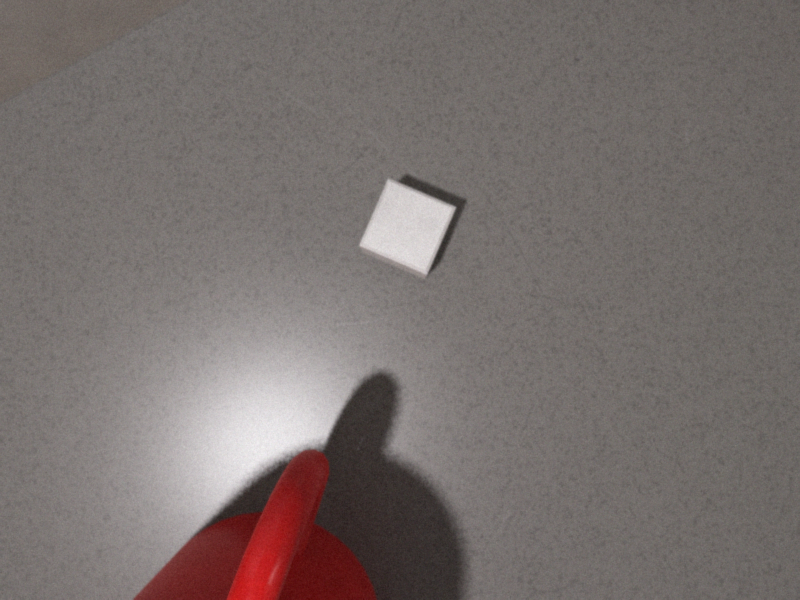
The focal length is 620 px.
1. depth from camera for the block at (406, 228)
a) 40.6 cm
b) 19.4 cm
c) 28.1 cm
b)
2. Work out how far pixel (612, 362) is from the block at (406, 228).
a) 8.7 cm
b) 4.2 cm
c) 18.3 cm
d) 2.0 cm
a)
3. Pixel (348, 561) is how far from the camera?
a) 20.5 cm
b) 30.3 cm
a)
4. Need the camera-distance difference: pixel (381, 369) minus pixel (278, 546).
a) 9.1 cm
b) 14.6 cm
a)
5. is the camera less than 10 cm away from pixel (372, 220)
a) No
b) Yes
a)
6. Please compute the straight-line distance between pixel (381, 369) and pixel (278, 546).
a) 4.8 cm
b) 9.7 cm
b)
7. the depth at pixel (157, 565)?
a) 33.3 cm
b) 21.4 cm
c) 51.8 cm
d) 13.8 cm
b)
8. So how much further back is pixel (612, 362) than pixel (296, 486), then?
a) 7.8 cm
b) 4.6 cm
a)
